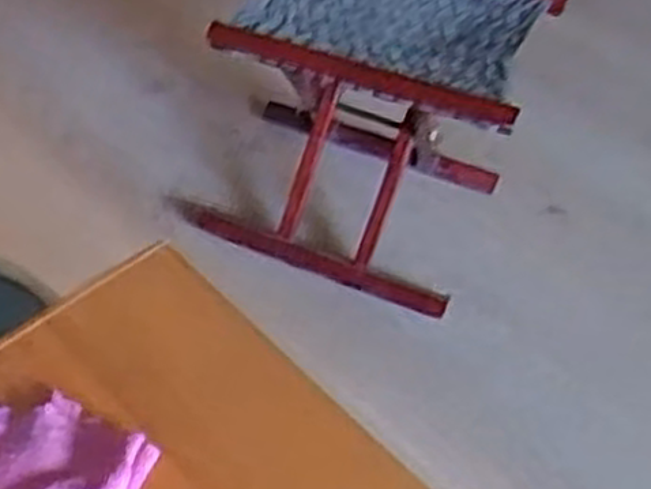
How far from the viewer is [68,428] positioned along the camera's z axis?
58.3 centimetres

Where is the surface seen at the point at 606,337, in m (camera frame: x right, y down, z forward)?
(0.327, 0.112, 1.296)

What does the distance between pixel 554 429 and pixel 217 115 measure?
62.2cm

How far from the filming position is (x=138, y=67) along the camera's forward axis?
4.918ft

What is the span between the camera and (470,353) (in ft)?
4.087

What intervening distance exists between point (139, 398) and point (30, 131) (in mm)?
787

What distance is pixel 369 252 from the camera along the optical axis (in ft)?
4.058

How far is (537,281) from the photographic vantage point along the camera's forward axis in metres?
1.323

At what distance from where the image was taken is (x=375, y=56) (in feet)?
3.550

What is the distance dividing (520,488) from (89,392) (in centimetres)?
63.4

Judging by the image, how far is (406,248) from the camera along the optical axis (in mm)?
1280

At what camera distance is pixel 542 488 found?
1.132m

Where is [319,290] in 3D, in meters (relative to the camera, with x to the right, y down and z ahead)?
(-0.009, 0.055, 1.232)

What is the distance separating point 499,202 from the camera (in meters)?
1.377

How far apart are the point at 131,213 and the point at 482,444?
0.485 meters

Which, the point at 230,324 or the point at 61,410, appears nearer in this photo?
the point at 61,410

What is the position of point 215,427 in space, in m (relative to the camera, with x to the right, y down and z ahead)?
(-0.065, 0.108, 0.611)

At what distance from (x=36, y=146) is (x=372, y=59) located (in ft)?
1.539

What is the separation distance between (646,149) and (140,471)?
1052mm
